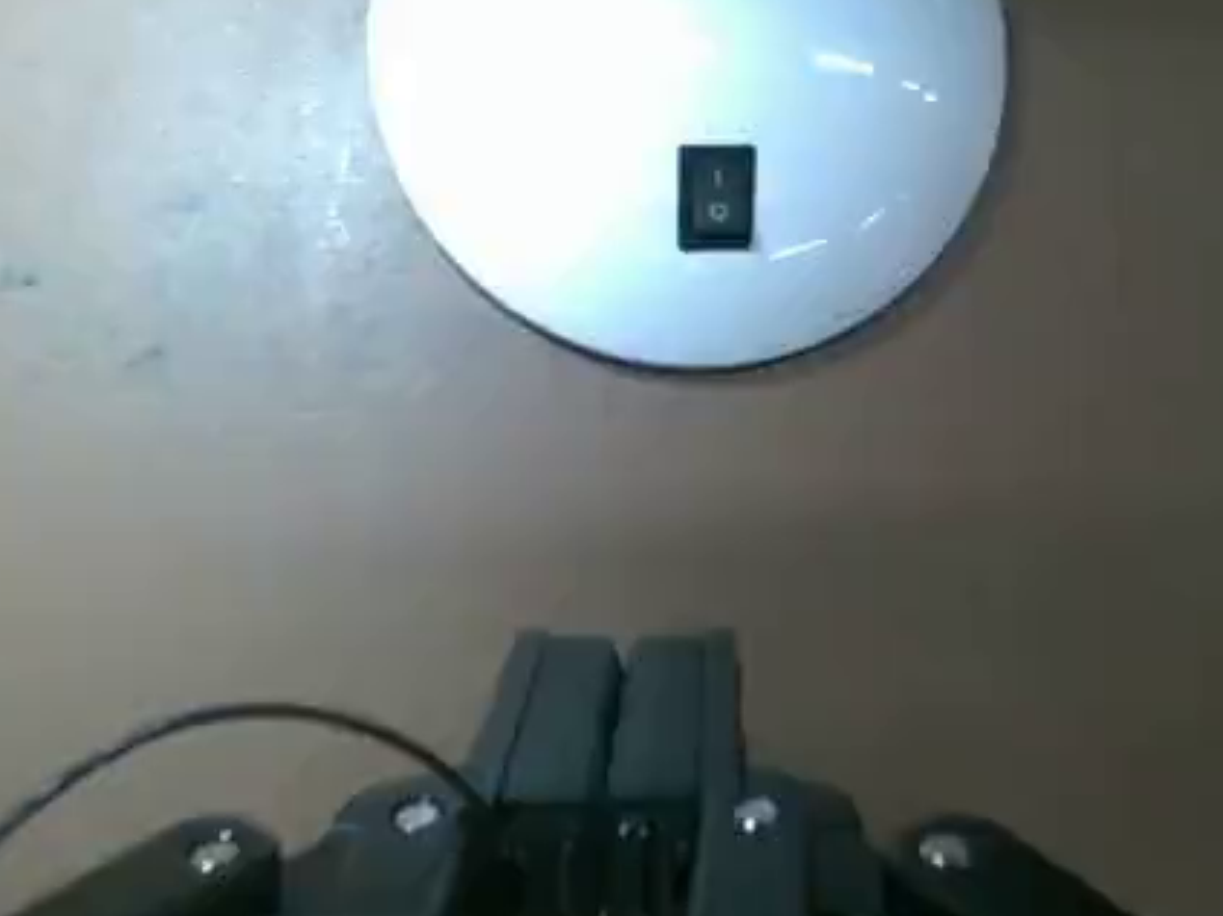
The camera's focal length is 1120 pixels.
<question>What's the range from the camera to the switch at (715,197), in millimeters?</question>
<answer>approximately 220 millimeters</answer>
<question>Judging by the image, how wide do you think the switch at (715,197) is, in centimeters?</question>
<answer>approximately 1.5 centimeters</answer>
